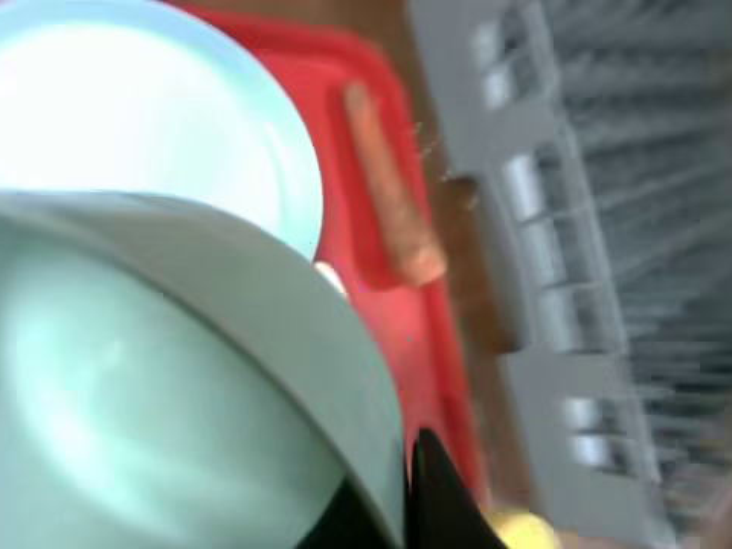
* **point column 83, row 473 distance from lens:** 13 centimeters
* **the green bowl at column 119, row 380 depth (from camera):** 13 centimeters
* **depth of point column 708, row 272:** 60 centimeters
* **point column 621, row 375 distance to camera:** 33 centimeters
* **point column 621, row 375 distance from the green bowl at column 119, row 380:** 32 centimeters
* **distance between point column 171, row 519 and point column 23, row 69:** 22 centimeters
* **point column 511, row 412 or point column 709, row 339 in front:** Point column 511, row 412
